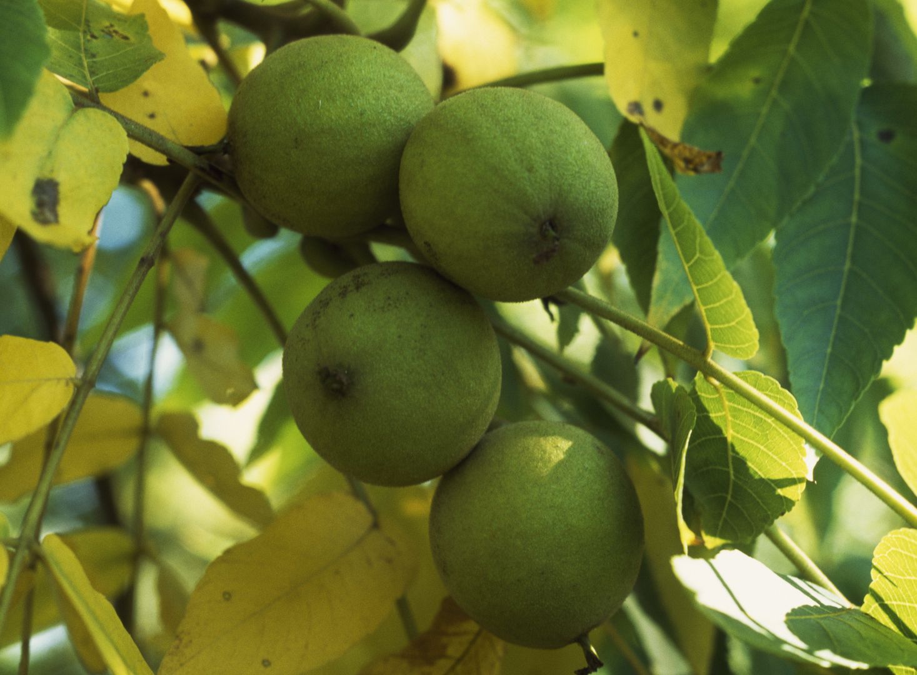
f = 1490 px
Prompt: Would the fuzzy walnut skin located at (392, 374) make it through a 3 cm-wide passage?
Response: No.

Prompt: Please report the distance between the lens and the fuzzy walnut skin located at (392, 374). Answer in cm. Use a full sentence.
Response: The fuzzy walnut skin located at (392, 374) sits 32.7 cm from the camera.

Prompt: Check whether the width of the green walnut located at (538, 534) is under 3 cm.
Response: No.

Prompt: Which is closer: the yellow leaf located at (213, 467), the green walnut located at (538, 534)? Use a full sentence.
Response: Between the green walnut located at (538, 534) and the yellow leaf located at (213, 467), the nearer to the camera turns out to be the green walnut.

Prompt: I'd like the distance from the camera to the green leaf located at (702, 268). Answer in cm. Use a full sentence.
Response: The estimated depth of the green leaf located at (702, 268) from the camera is 34.0 cm.

